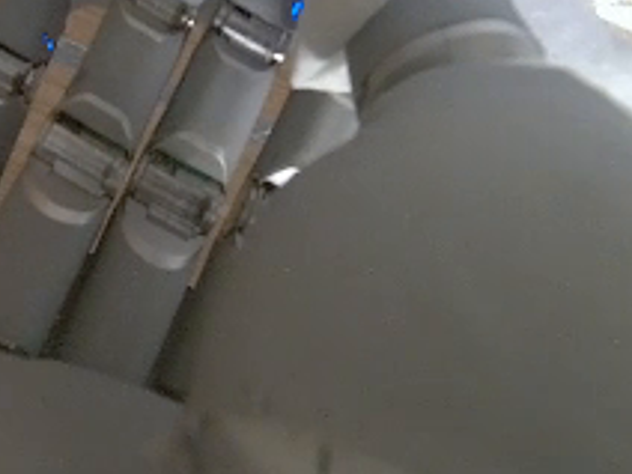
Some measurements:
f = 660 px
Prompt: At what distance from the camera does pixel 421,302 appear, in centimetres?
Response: 5.8 centimetres.

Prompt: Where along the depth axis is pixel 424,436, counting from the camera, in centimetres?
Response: 5.4 centimetres.

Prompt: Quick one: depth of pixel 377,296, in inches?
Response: 2.3 inches.

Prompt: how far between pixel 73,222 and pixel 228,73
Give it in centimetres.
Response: 3.4 centimetres.

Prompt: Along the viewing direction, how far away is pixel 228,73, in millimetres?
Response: 105 millimetres.

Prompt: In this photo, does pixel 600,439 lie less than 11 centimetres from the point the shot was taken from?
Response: Yes.

